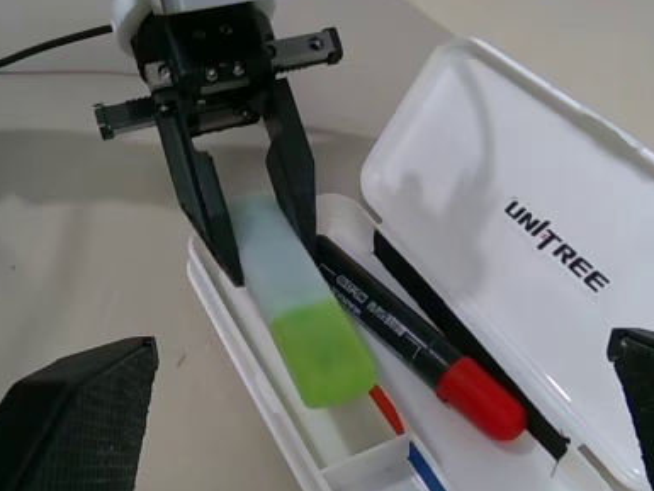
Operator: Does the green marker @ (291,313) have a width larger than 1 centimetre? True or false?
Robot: true
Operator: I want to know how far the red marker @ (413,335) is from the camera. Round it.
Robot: 27 centimetres
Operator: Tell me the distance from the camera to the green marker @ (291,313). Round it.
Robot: 24 centimetres
